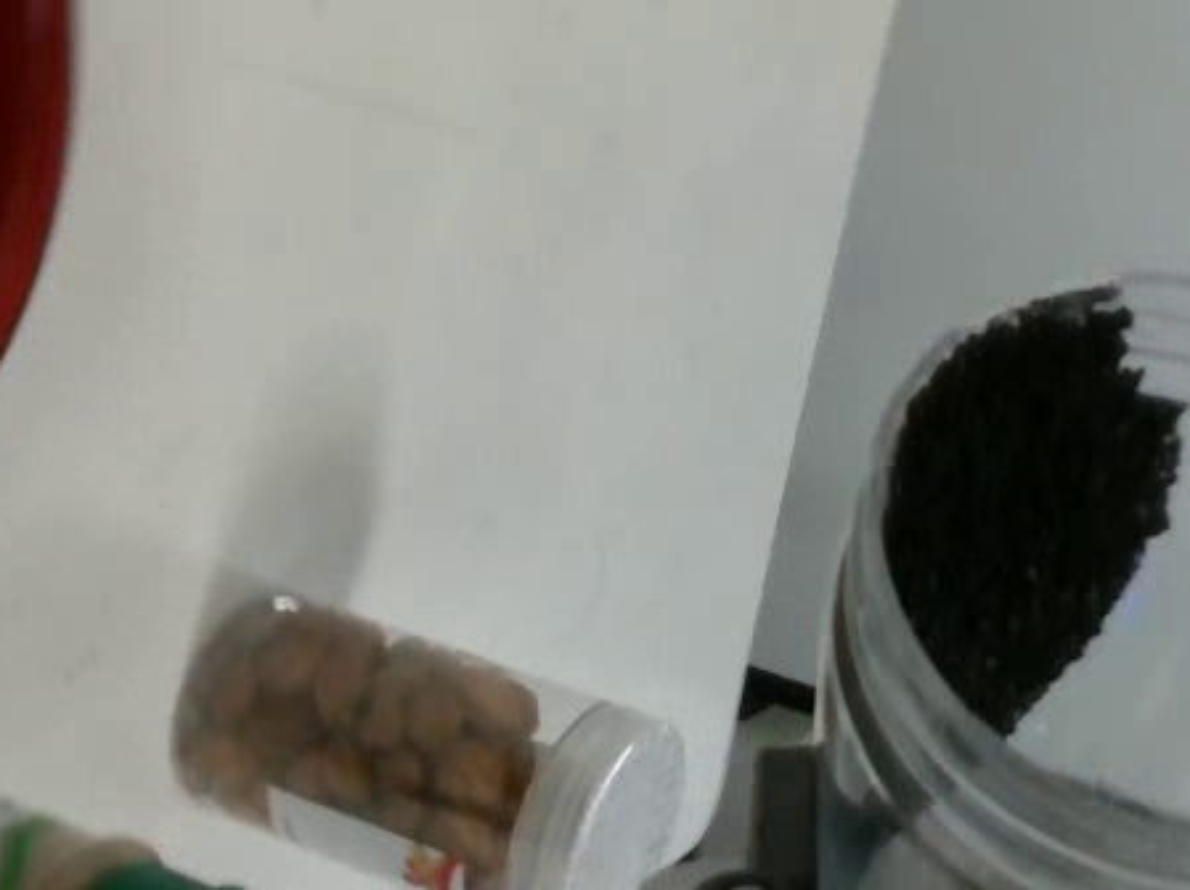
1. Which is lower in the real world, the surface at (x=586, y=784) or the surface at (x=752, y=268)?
surface at (x=752, y=268)
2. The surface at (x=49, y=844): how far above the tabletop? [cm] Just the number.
6.4
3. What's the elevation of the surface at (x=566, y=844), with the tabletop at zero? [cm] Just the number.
11.4
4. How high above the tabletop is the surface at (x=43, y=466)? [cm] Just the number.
0.0
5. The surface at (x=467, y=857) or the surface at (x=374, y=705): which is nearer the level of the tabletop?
surface at (x=374, y=705)
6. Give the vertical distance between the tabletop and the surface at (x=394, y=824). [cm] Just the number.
6.7
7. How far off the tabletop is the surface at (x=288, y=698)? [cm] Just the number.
2.7
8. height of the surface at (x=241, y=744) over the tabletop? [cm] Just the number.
2.0
